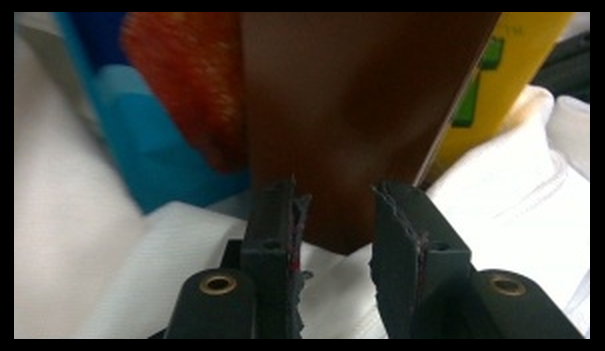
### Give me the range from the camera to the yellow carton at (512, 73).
5.2 inches

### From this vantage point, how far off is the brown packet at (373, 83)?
4.1 inches

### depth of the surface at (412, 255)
2.9 inches

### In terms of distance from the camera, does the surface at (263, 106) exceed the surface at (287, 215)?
yes

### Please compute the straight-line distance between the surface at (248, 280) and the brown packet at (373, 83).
2.3 inches

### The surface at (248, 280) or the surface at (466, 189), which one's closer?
the surface at (248, 280)

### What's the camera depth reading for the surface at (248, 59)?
4.5 inches

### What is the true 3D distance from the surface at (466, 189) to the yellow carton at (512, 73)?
1.5 inches

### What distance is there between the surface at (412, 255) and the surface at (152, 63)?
3.3 inches

